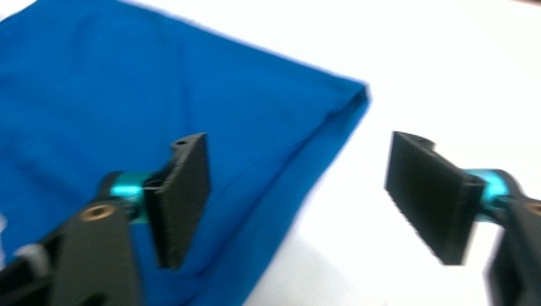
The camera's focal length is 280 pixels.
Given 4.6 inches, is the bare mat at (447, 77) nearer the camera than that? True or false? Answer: false
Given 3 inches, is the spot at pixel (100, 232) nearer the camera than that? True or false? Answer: true
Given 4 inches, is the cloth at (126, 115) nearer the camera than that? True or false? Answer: false
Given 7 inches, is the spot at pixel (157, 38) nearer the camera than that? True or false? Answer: false
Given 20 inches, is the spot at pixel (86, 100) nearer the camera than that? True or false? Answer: true
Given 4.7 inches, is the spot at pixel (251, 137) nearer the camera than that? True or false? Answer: false
